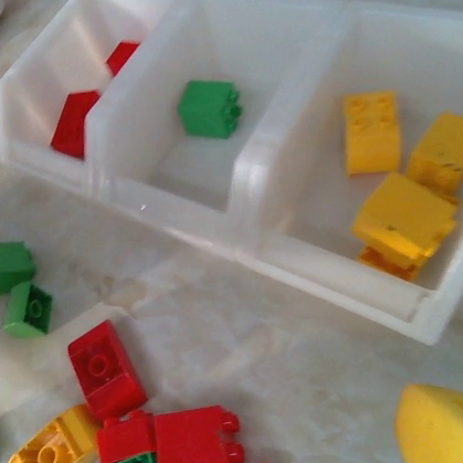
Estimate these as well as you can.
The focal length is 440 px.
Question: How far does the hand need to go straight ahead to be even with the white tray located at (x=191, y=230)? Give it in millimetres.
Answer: 197 mm

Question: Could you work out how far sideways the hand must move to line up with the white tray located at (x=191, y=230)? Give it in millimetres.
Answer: 8 mm right

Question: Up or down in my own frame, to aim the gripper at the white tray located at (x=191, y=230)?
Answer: down

